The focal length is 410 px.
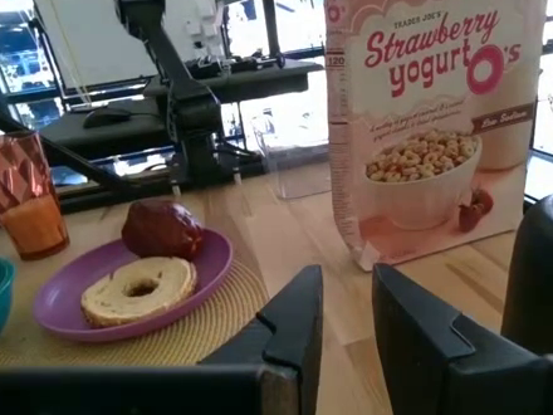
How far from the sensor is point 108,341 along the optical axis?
1.218ft

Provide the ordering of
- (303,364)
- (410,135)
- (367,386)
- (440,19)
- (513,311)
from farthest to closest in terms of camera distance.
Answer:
(410,135) → (440,19) → (367,386) → (513,311) → (303,364)

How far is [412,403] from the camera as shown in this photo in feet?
0.24

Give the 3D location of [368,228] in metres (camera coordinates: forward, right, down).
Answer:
(0.407, 0.094, 0.021)

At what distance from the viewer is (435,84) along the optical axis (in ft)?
1.17

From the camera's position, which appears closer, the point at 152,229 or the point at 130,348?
the point at 130,348

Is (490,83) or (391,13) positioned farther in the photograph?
(490,83)

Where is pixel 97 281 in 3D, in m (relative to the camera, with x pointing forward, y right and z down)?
(0.468, -0.197, 0.082)

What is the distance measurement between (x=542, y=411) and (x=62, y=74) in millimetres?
3544

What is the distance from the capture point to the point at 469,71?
356 mm

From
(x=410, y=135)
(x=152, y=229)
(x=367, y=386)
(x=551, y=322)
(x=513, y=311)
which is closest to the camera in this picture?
(x=551, y=322)

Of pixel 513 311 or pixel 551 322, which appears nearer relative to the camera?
pixel 551 322

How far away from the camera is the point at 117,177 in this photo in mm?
724

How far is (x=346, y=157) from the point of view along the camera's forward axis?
1.217ft

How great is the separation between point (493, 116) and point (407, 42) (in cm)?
12.5

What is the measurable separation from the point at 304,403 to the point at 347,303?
322 mm

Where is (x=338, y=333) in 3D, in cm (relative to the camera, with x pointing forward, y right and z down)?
(34.3, 5.3, 10.7)

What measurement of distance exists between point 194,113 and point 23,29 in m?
3.11

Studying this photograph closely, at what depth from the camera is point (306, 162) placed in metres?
0.62

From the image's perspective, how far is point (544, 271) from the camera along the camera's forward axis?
0.13 metres

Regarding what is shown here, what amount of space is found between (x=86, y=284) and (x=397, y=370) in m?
0.45

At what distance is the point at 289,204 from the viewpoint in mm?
617
